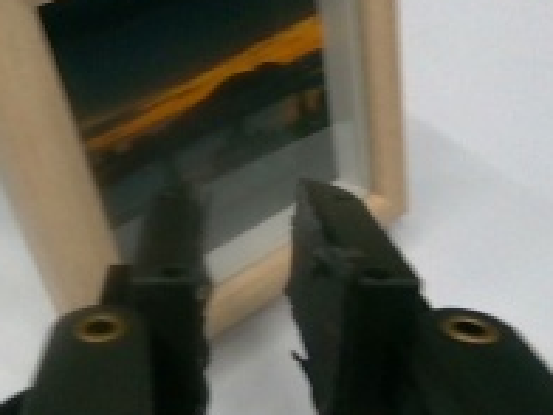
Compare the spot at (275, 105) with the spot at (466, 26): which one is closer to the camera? the spot at (275, 105)
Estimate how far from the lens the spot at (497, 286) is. 0.220 m
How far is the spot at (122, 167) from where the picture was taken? 0.148 m
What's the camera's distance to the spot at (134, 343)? 0.068 m
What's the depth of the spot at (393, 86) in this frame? 0.194 m
